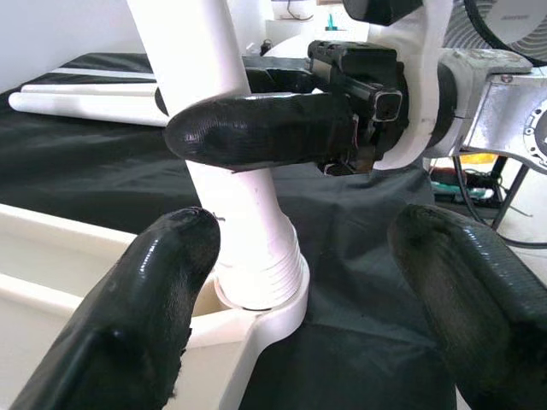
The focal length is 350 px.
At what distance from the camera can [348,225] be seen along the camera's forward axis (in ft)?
0.946

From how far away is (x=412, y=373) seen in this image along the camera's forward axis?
0.201 m

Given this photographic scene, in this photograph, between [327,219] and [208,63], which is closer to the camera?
[208,63]

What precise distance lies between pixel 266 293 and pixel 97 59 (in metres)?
0.602

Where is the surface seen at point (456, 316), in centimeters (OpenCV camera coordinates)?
(3.6, 2.4, 6.9)

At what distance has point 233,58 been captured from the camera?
5.09 inches

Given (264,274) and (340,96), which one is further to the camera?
(264,274)

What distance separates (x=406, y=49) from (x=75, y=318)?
14.8 centimetres

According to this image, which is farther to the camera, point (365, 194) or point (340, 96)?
point (365, 194)

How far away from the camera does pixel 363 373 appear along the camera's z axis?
0.651 feet

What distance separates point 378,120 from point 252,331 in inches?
5.21

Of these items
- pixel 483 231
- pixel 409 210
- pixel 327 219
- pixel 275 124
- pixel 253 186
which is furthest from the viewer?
pixel 327 219

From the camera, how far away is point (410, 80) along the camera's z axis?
14.8 cm

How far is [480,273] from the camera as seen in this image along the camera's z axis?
6.4 cm

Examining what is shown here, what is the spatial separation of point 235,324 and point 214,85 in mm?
131

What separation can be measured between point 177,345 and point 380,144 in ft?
0.372

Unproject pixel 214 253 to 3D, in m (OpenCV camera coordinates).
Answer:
(-0.018, 0.016, 0.100)

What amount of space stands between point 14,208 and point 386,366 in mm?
297

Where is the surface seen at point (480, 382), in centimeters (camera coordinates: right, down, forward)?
(3.8, 3.5, 6.5)

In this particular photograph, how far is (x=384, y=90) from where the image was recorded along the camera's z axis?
0.420 ft

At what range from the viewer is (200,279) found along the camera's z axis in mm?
88

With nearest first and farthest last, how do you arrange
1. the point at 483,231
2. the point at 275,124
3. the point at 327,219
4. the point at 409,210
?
the point at 483,231, the point at 409,210, the point at 275,124, the point at 327,219

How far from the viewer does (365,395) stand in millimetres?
189
